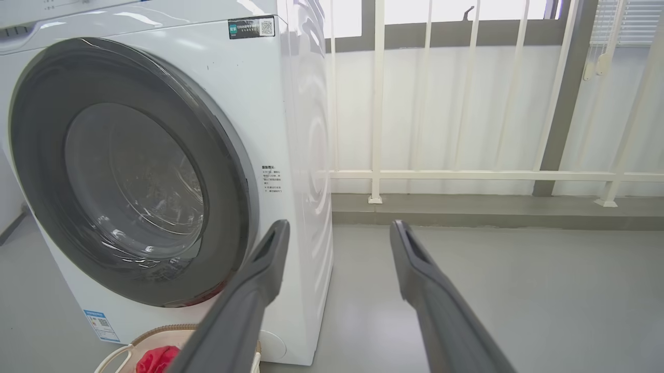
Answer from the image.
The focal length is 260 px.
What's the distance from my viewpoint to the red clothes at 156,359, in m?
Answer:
0.408 m
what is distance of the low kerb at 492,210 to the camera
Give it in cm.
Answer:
112.9 cm
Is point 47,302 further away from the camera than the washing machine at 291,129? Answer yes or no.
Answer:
yes
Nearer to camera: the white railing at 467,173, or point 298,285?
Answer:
point 298,285
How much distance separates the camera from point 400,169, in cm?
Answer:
124.1 cm
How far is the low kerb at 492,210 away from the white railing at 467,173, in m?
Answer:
0.195 m
